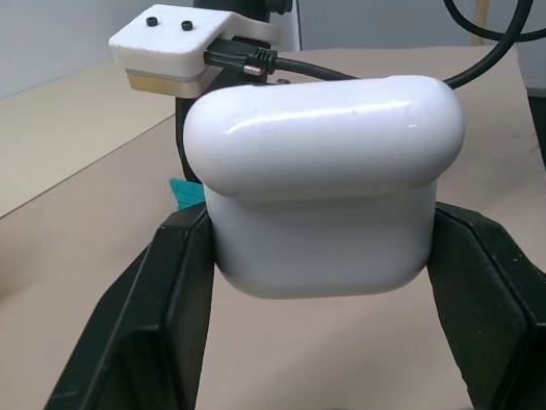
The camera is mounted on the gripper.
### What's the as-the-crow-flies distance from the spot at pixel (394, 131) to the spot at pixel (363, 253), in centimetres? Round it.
Close to 3cm.

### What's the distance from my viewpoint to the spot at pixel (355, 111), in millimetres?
It's about 69mm away.

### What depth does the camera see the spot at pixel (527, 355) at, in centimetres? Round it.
The spot at pixel (527, 355) sits about 6cm away.

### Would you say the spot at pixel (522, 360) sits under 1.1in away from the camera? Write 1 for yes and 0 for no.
0

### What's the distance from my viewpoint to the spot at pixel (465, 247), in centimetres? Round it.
Somewhere near 8cm.

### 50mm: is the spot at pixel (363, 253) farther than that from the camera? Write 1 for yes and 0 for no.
1

